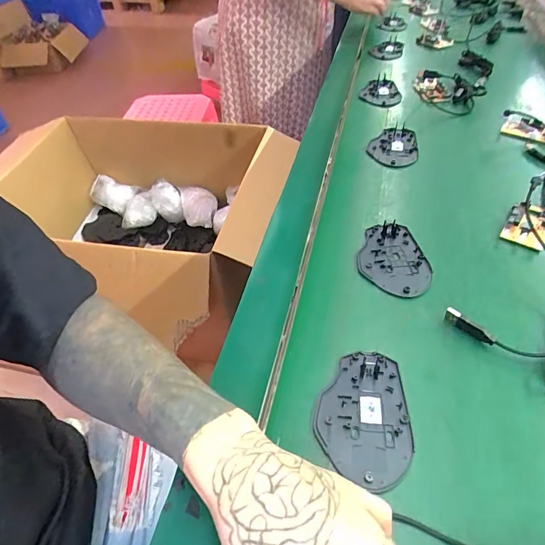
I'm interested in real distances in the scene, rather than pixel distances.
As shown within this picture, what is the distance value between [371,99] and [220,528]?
29.04 inches

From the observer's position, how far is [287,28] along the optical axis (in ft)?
3.665

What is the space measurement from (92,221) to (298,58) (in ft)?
2.406

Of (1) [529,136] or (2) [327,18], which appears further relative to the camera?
(2) [327,18]

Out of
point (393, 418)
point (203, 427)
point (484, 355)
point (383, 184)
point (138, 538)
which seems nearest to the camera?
point (203, 427)

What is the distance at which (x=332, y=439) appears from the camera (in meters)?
0.307

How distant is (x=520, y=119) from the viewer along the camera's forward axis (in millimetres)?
637

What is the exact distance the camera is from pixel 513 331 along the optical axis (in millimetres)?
384

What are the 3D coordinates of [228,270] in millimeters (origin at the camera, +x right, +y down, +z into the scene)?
(-71, -3, 630)

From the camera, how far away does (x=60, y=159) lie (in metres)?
1.052

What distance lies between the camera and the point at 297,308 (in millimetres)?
423

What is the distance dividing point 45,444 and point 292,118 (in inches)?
41.56

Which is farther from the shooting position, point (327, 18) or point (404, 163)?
point (327, 18)

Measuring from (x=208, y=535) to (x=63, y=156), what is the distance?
1.052 meters

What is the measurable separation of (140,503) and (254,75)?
1.065m

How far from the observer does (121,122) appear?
3.098ft

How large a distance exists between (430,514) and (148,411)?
0.203 m

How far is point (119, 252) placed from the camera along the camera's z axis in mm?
641

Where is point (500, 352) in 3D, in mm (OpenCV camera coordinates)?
(202, 71, 351)

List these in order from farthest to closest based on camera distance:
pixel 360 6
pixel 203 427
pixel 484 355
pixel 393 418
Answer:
pixel 360 6 → pixel 484 355 → pixel 393 418 → pixel 203 427

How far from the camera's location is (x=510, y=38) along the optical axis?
39.21 inches

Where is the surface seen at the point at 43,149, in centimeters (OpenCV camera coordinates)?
(-60.6, -32.6, 104.6)

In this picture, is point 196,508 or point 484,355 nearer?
point 196,508
